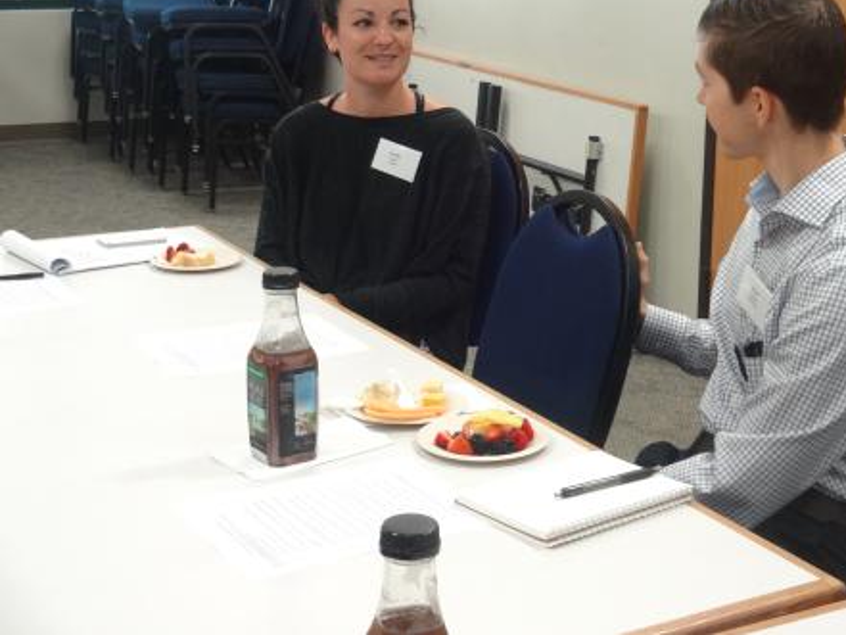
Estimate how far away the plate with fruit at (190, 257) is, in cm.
251.2
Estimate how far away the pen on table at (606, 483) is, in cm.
150.9
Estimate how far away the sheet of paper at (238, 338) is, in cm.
205.7
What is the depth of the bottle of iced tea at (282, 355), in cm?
153.9
